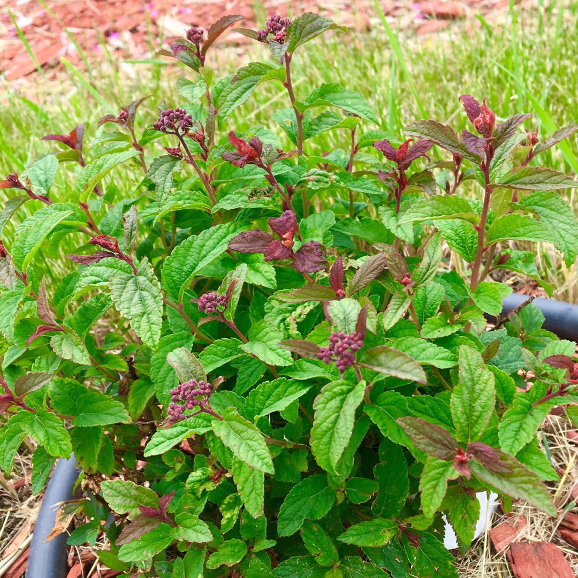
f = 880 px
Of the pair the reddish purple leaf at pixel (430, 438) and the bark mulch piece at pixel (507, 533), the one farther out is the bark mulch piece.
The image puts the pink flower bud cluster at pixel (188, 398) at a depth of 550 mm.
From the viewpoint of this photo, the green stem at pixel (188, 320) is 644 mm away.
